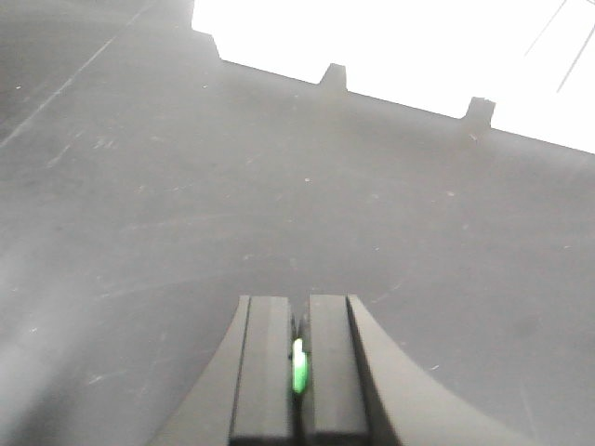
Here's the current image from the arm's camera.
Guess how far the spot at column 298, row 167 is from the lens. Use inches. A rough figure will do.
around 18 inches
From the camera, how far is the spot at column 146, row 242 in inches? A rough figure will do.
around 16 inches
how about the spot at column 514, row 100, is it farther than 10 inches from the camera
yes
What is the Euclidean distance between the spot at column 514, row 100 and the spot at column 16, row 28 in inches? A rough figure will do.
around 24 inches
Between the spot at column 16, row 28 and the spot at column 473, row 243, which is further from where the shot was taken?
the spot at column 16, row 28
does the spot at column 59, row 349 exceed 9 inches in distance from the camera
yes
